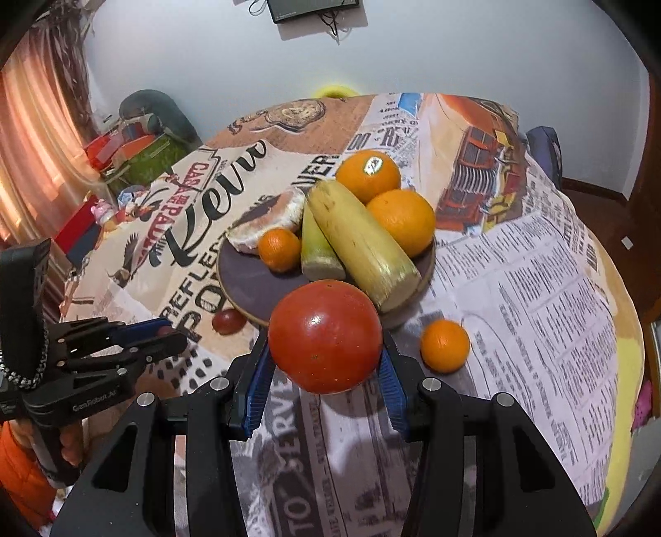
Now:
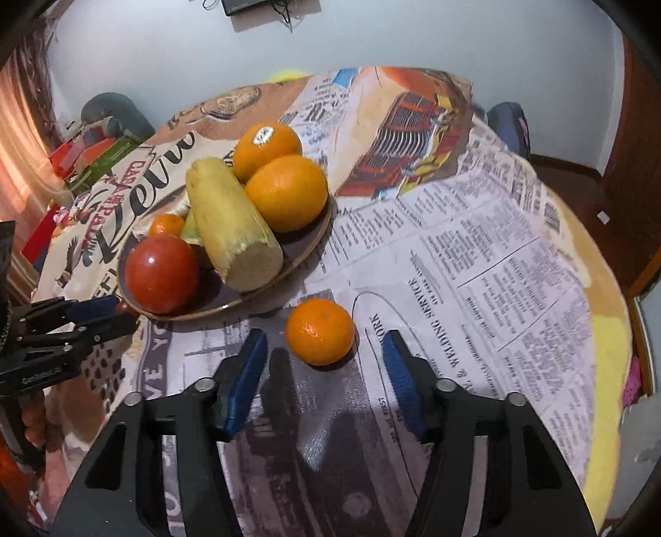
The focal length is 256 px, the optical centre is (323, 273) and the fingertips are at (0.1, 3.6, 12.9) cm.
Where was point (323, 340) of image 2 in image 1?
[454, 352]
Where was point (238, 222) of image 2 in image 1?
[390, 252]
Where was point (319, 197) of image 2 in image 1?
[431, 231]
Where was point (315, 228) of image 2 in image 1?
[425, 257]
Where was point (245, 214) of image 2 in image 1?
[391, 243]
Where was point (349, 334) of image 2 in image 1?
[469, 347]
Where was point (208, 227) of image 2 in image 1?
[359, 253]
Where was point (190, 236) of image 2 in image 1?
[319, 255]
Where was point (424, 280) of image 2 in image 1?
[509, 306]
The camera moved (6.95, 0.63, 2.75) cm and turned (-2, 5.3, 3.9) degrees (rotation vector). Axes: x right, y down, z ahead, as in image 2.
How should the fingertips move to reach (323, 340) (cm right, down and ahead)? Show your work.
Same point in image 1: (454, 352)
Lens distortion: too large to triangulate
Estimated depth ≈ 11.6 cm
Right of the camera = (x - centre x) * depth / focal length = (323 - 323) * 11.6 / 256 = 0.0 cm
Down from the camera = (y - centre y) * depth / focal length = (340 - 273) * 11.6 / 256 = 3.0 cm
Offset = (right, down, depth) - fingertips = (0.0, 3.0, 11.6) - (0.1, 3.6, 12.9) = (-0.1, -0.6, -1.3) cm
Between the fingers? yes
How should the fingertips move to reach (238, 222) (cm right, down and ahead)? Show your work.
Same point in image 1: (390, 252)
Lens distortion: small
Without the rotation = (390, 252) rotated by (2, -5.3, -3.9) degrees = (364, 240)
Shift in x = 364 - 238 = 126 px
Pixels from centre = 364 - 323 = 41 px
Depth = (focal length * move right - pixels from centre * move ahead) / shift = (256 * 6.95 - 41 * 2.75) / 126 = (1779.2 - 112.75) / 126 = 1666.45 / 126 = 13.2 cm
Right of the camera ≈ -4.7 cm
Down from the camera ≈ -2.8 cm
Offset = (right, down, depth) - fingertips = (-4.7, -2.8, 13.2) - (0.1, 3.6, 12.9) = (-4.8, -6.4, 0.3) cm
Between the fingers? no
